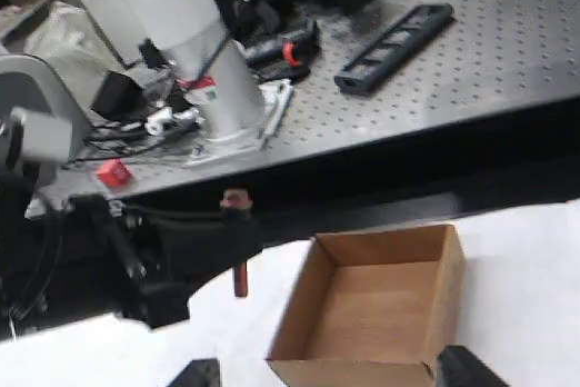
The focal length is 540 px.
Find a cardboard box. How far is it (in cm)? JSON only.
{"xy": [346, 376], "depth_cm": 47.8}
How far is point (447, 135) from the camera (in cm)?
65.1
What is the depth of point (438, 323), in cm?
47.0
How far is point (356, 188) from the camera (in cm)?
73.4
